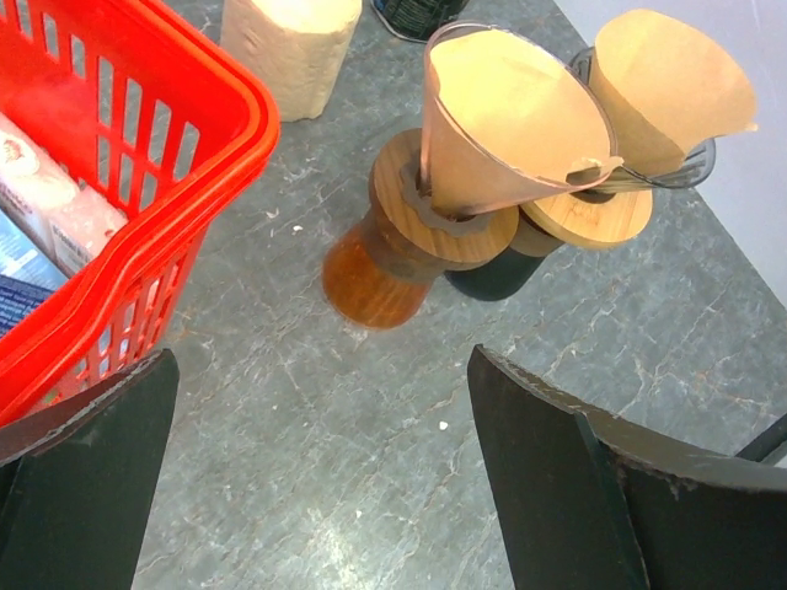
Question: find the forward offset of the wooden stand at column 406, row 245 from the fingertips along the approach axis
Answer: I'd say 14.2 centimeters.

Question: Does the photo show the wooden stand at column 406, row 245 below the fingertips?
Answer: No.

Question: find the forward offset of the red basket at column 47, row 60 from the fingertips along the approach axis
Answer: I'd say 15.8 centimeters.

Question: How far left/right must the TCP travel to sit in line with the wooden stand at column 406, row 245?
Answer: It comes to 4.8 centimeters to the right.

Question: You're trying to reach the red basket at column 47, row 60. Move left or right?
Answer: Left for the red basket at column 47, row 60.

